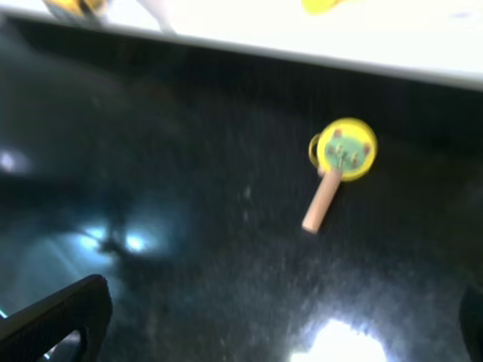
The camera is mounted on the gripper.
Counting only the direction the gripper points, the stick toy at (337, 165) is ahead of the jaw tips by 19 centimeters.
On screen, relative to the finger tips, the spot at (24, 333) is lower.
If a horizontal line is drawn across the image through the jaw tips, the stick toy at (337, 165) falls above it.
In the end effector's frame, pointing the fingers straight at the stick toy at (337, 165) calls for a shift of 6 centimeters to the right and 5 centimeters down.
